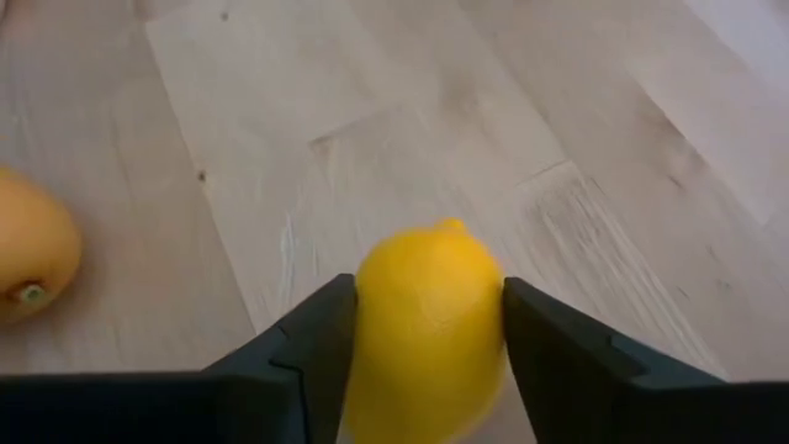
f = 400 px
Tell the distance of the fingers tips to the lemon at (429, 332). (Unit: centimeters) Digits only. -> 1.6
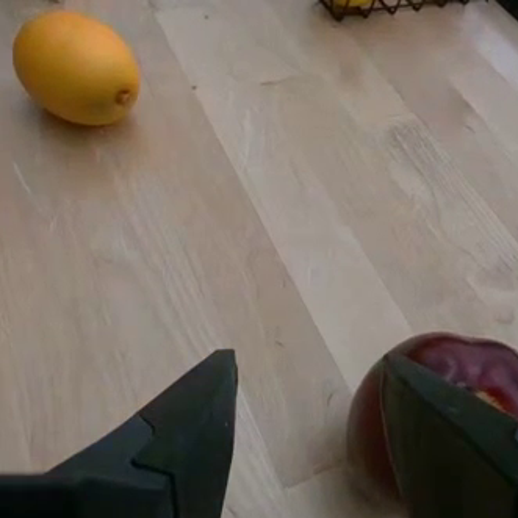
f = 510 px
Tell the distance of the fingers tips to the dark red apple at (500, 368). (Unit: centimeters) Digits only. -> 9.2
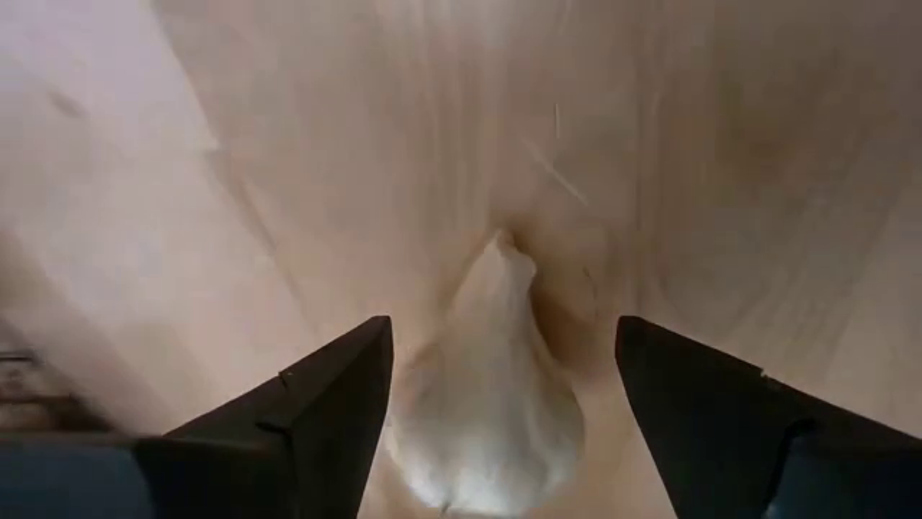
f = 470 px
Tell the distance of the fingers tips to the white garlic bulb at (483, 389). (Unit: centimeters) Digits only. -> 1.2
